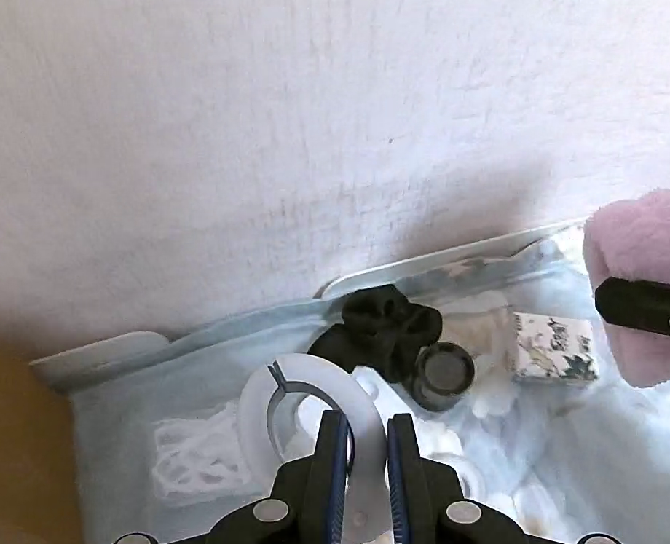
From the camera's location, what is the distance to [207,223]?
9.27 inches

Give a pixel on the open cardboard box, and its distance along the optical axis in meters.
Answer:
(25,435), 0.193 meters

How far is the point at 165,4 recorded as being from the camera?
0.139 metres

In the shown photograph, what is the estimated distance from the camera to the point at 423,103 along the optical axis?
0.687ft

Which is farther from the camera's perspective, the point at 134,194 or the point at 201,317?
the point at 201,317

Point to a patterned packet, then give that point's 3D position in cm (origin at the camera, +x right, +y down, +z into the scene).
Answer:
(557, 344), at (15.0, 4.6, 27.3)

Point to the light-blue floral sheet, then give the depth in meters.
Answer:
(644, 450), 0.236 meters

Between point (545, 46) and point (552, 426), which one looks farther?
point (552, 426)

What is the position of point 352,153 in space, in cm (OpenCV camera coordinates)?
(0.8, -6.1, 22.5)

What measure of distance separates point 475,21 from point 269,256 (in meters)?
0.173

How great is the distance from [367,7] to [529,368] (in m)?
0.230

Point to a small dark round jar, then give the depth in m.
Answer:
(444,373), 0.248 m

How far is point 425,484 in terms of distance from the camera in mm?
86

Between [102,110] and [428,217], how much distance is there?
194 mm

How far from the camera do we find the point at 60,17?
124 millimetres

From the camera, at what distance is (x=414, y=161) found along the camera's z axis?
23.9cm

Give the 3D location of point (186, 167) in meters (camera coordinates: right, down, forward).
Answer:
(-0.071, -0.052, 0.205)

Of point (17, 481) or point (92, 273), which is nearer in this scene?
point (17, 481)

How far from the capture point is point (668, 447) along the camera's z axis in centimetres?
23.4

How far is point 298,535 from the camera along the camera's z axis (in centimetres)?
7.3

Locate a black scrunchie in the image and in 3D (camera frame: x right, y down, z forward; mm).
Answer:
[382,322], at (28, 30, 263)

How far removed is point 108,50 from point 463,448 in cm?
27.7
